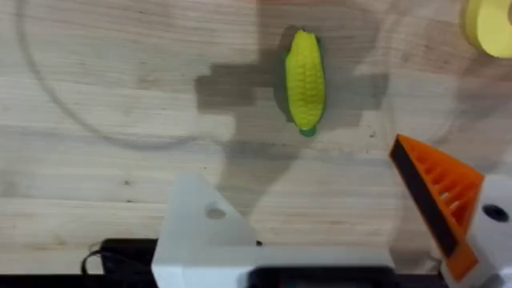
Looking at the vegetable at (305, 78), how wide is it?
3.2 cm.
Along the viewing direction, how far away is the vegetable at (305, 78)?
23.8 cm.
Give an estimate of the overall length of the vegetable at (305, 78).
9.1 cm.
